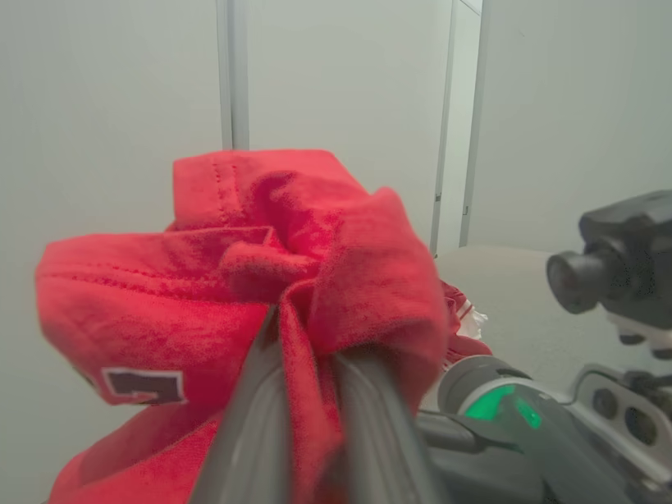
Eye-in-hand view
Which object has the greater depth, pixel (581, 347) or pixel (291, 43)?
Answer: Pixel (291, 43)
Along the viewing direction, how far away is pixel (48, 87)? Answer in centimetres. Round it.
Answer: 56 centimeters
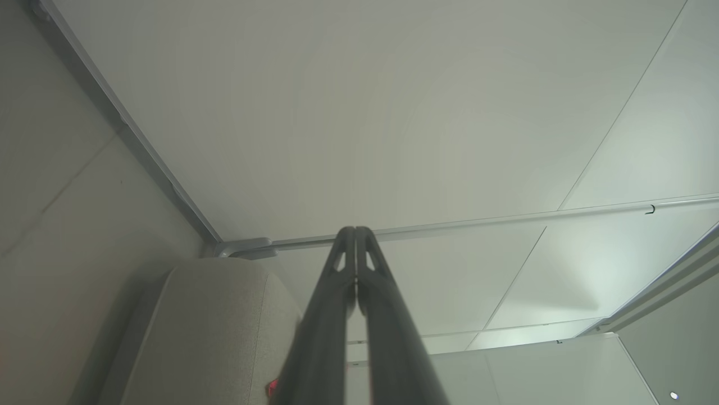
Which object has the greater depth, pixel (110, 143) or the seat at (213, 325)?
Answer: Pixel (110, 143)
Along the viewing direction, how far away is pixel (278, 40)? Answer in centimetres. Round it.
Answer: 50 centimeters
